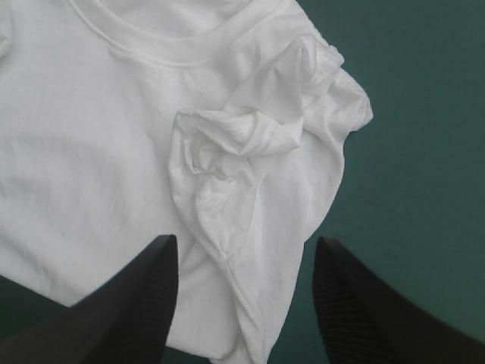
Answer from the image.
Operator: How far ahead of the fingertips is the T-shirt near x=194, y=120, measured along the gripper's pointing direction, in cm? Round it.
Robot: 17
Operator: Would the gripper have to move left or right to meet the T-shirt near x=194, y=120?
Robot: left
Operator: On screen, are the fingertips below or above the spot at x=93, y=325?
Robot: above
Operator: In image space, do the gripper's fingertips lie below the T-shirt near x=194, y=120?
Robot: yes
